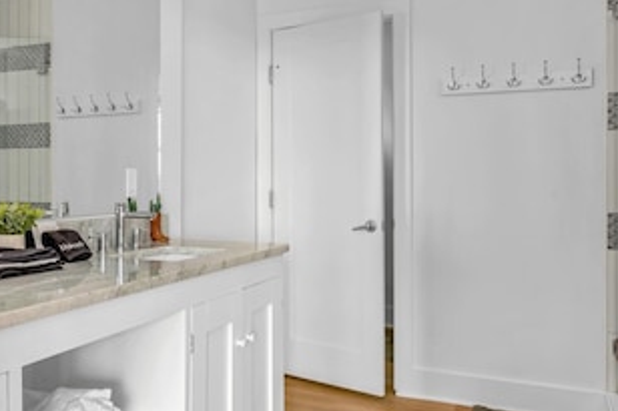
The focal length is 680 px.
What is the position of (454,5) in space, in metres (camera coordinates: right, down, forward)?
(0.74, -1.04, 3.63)

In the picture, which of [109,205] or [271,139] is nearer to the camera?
[109,205]

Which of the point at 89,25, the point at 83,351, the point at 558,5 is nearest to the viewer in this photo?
the point at 83,351

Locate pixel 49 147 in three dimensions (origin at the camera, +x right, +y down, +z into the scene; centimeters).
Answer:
(-89, -20, 222)

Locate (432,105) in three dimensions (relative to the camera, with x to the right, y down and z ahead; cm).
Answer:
(63, -53, 369)

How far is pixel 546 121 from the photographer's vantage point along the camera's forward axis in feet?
11.5

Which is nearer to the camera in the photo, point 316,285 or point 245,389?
point 245,389

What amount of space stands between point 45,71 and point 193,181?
1048mm

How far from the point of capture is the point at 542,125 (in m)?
3.52

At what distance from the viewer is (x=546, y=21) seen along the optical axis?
3486 millimetres

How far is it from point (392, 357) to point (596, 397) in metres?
1.14

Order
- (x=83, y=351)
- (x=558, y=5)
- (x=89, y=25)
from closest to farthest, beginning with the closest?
(x=83, y=351) → (x=89, y=25) → (x=558, y=5)

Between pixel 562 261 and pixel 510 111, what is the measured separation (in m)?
0.78

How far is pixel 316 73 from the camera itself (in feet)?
12.3

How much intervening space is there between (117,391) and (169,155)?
117cm

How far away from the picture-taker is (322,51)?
3.72m

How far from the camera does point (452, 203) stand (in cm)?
369

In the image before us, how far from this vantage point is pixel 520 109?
3550 millimetres

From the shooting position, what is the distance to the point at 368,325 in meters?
3.61

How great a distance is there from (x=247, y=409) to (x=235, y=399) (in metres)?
0.13

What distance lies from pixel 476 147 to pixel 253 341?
1808mm

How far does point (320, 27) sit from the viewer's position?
12.2 ft

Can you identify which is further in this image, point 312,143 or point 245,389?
point 312,143
